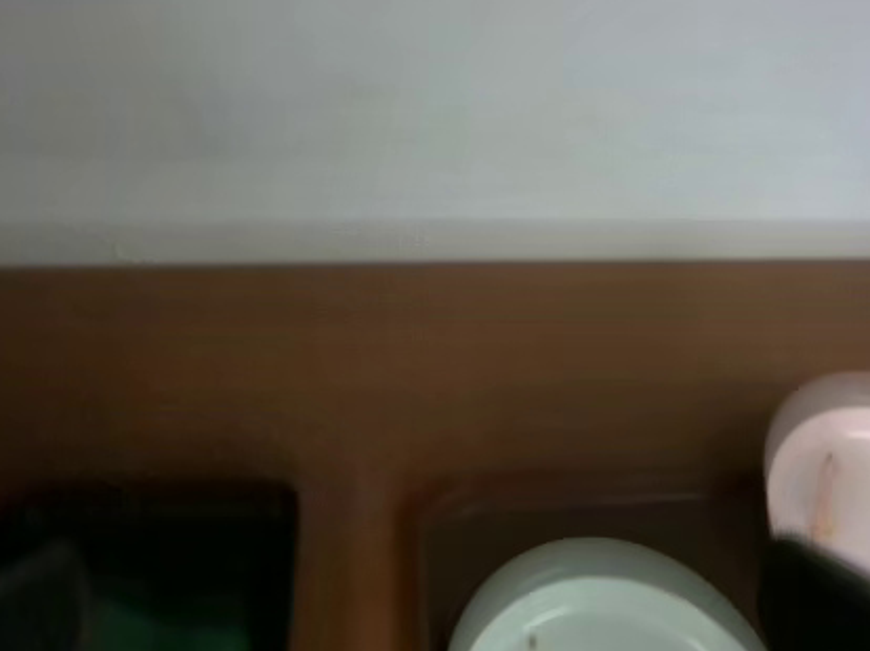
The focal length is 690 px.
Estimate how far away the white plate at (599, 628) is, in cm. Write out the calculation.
Real size ~ 17.5 cm
Edge pixels: (459, 624), (747, 624)
Apparent size = 747 - 459 = 288 px
Distance from the camera = focal length * real size / apparent size = 690 * 17.5 / 288 = 41.9 cm
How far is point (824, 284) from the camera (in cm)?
61.5
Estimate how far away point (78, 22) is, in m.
0.450
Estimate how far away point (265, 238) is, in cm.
59.7
